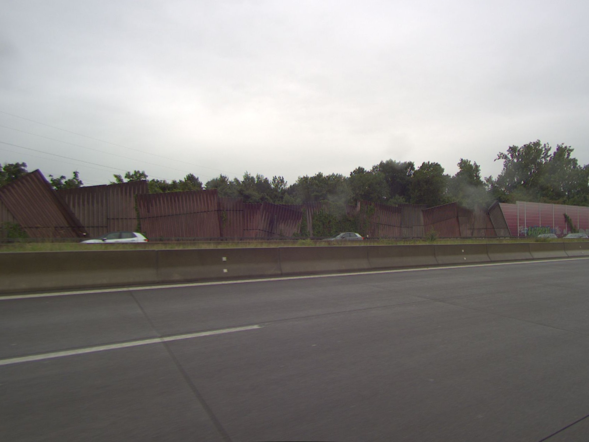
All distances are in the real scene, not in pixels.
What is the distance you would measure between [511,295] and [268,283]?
5424 millimetres

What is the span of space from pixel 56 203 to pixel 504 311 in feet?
93.8

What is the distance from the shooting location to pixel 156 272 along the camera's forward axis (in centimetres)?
919

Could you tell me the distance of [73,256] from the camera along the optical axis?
27.4 ft

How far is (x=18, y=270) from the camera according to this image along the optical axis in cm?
786

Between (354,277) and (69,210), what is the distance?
24.4m

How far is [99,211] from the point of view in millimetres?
27441

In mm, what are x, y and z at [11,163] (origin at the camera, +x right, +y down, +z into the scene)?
(-23884, -4671, 30779)

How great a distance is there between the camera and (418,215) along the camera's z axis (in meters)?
45.0

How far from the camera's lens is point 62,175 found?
33975 mm

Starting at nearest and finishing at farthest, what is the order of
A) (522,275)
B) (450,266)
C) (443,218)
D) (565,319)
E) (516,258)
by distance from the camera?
(565,319) < (522,275) < (450,266) < (516,258) < (443,218)

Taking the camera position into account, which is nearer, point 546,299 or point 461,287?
point 546,299

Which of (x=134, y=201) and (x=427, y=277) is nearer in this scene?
(x=427, y=277)

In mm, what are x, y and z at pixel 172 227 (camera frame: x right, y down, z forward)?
(-9984, 474, 29826)

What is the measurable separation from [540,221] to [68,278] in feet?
224

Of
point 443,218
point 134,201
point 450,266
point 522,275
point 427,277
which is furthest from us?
point 443,218

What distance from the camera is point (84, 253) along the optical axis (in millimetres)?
8527

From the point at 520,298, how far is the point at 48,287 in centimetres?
1009

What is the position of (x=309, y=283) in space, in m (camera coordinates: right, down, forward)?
(0.37, 1.50, 9.00)

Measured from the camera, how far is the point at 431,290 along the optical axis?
8372mm

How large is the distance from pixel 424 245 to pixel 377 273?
4261 mm

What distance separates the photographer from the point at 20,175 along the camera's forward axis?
30.3 m

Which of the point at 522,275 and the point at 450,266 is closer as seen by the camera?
the point at 522,275
